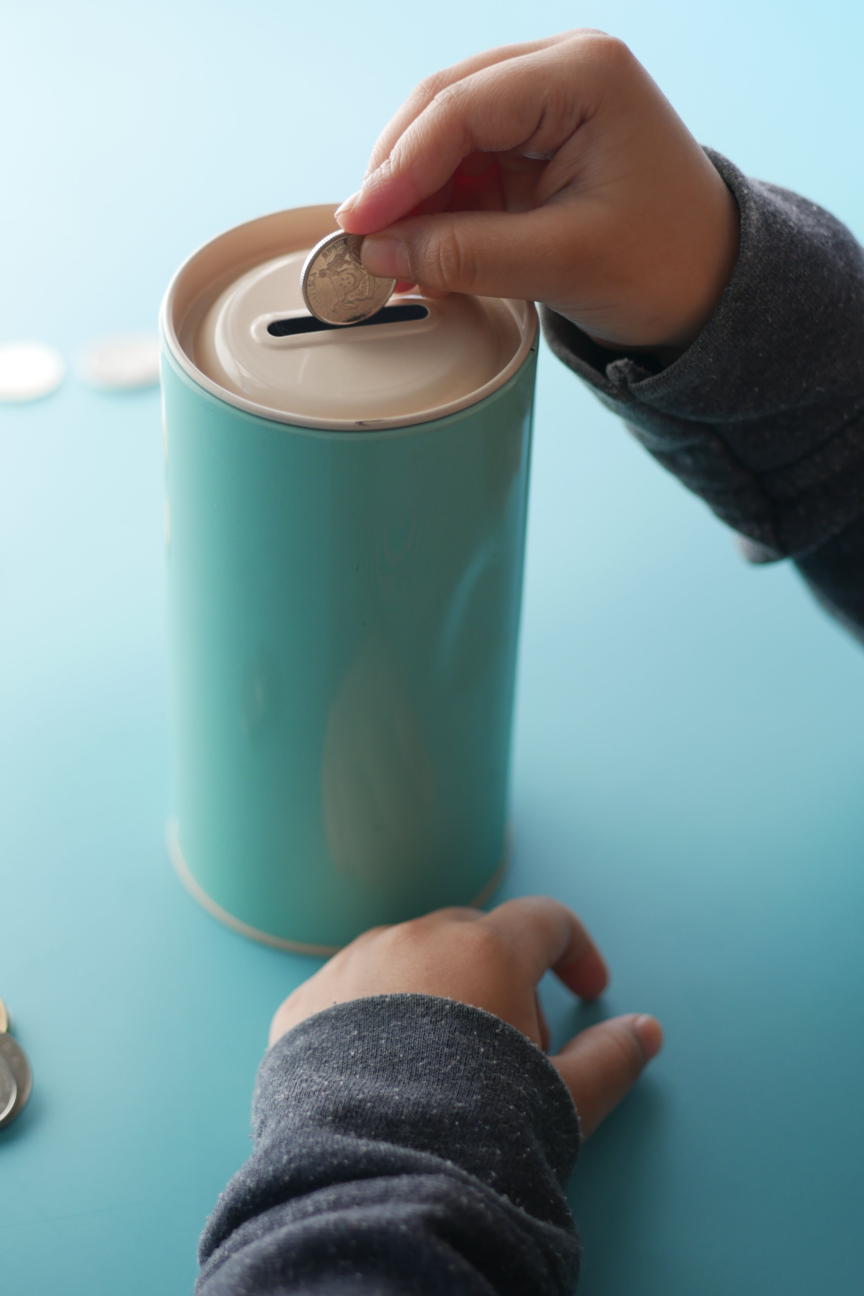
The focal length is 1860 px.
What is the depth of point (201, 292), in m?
0.368
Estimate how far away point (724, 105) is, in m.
0.675
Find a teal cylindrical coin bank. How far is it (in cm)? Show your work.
Position in the image: (338, 590)
Endpoints: (328, 206), (343, 942)
Size in pixels = sqrt((343 - 328)^2 + (942 - 206)^2) = 736 px
Physical size: about 14.2 cm
Depth = focal length * physical size / size in pixels = 1860 * 14.2 / 736 = 35.9 cm
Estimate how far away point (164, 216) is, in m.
0.603
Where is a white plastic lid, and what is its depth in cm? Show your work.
Position in the image: (323, 362)
Endpoints: (165, 302), (512, 372)
Size in pixels = sqrt((512 - 165)^2 + (372 - 302)^2) = 354 px
Physical size: about 6.7 cm
Depth = focal length * physical size / size in pixels = 1860 * 6.7 / 354 = 35.2 cm
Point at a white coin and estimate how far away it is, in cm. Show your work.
Position in the image: (121, 362)
Endpoints: (75, 370), (158, 357)
Size in pixels = sqrt((158 - 75)^2 + (370 - 357)^2) = 84 px
Physical size: about 2.5 cm
Depth = focal length * physical size / size in pixels = 1860 * 2.5 / 84 = 55.4 cm
